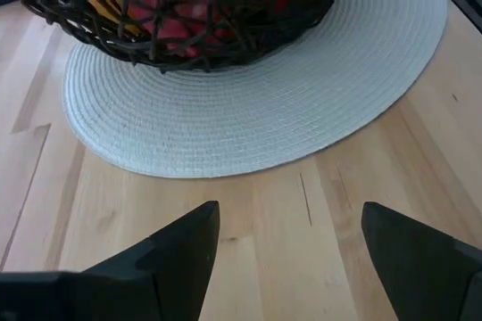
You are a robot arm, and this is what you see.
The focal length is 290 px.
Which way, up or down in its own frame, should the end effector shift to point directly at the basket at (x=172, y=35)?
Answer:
Move up.
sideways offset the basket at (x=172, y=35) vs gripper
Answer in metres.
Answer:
Probably 0.072 metres to the left.
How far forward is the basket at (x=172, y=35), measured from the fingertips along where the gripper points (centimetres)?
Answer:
Roughly 11.2 centimetres ahead of the tips.
